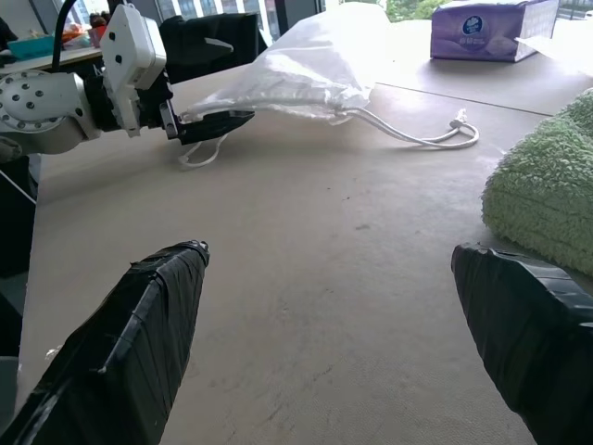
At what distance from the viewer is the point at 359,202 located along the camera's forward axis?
233mm

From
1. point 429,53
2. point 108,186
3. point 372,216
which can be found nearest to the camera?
point 372,216

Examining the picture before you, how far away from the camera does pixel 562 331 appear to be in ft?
0.20

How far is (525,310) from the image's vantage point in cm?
6.8

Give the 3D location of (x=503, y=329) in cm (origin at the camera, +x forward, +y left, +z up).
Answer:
(7.5, -4.4, -2.2)

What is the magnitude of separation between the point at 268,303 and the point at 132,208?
152 mm

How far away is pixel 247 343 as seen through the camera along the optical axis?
15.6cm

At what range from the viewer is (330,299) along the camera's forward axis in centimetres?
17.0

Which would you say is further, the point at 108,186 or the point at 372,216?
the point at 108,186

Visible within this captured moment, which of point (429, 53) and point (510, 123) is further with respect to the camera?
point (429, 53)

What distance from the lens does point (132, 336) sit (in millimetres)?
59

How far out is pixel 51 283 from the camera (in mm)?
214

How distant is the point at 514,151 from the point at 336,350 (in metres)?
0.13

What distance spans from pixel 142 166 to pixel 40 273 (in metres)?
0.14

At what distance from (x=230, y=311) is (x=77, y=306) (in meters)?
0.09

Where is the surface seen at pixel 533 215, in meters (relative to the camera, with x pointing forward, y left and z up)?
(0.163, -0.109, 0.004)

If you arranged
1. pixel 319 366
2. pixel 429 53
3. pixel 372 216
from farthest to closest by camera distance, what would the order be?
pixel 429 53 → pixel 372 216 → pixel 319 366

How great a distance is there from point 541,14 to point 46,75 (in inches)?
20.69

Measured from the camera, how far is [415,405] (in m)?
0.12

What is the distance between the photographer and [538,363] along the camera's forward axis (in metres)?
0.07

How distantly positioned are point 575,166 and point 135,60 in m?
0.27

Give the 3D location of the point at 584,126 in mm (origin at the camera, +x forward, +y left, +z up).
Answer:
(184, -150, 50)

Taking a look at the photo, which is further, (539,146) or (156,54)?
(156,54)
